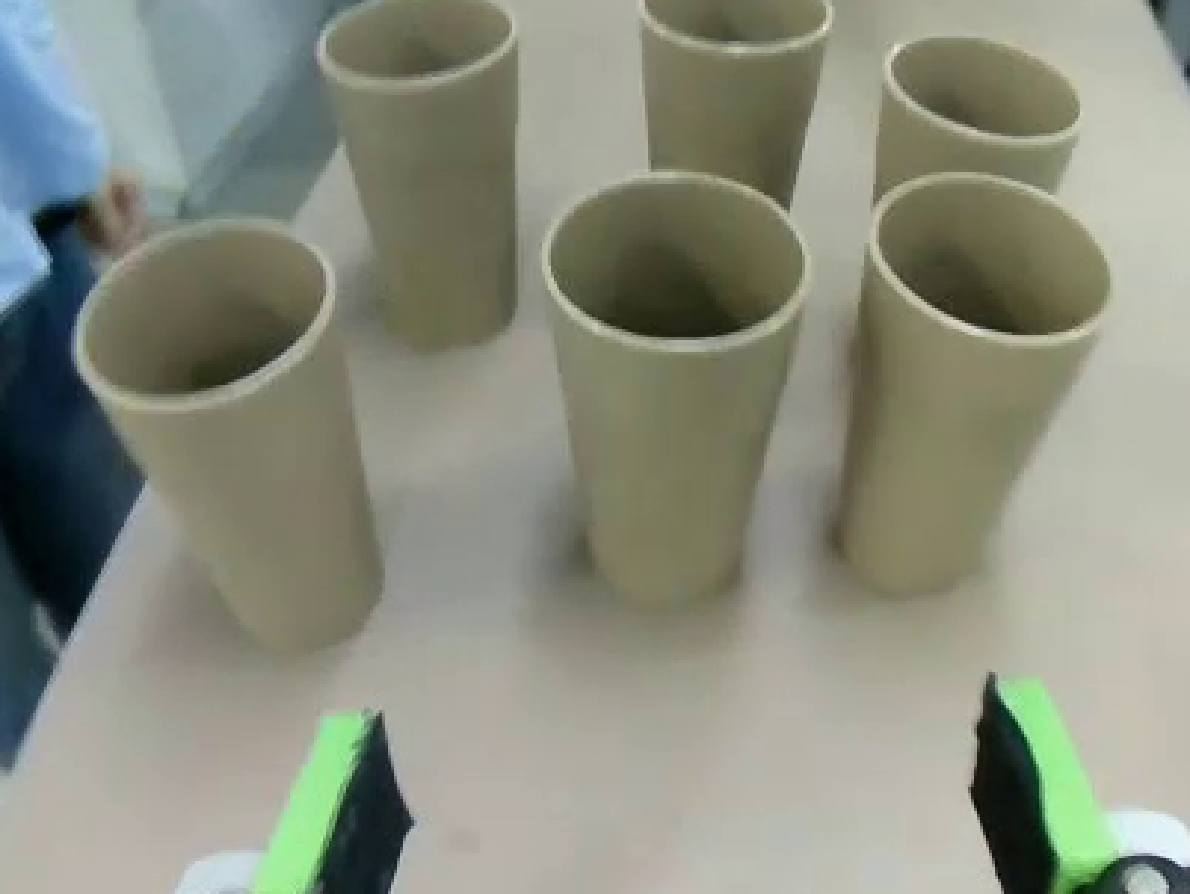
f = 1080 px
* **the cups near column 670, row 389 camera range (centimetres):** 32
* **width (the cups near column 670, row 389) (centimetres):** 7
